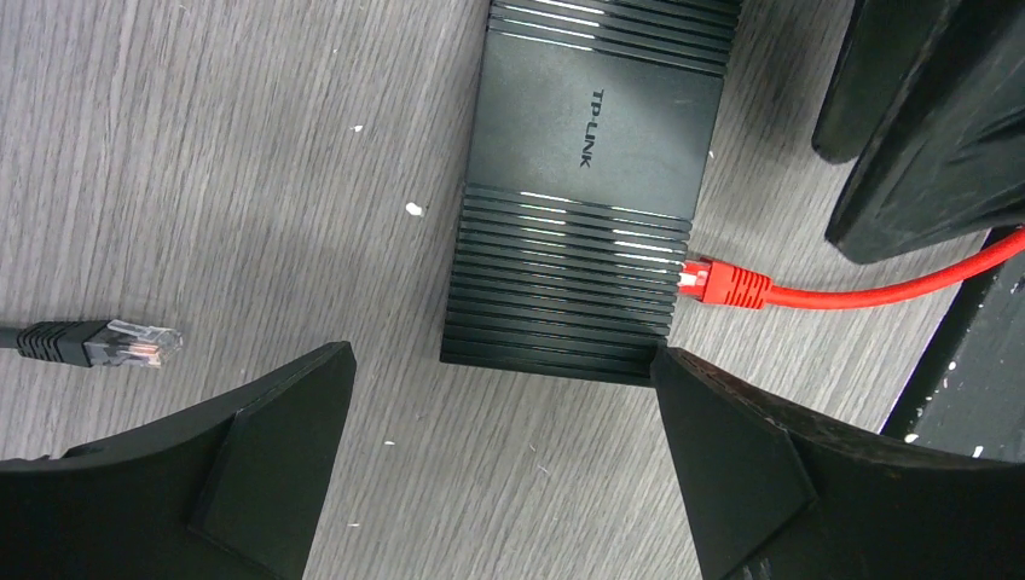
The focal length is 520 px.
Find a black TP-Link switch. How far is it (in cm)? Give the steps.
Location: (603, 71)
Endpoints: (470, 163), (697, 196)
Apparent size = √((697 − 470)² + (196 − 163)²) = 229 px
Physical size ≈ 6.3 cm
Depth = focal length × physical size ÷ apparent size = 520 × 6.3 ÷ 229 = 14.3 cm
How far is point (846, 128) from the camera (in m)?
0.147
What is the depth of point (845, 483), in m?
0.066
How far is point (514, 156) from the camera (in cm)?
13.8
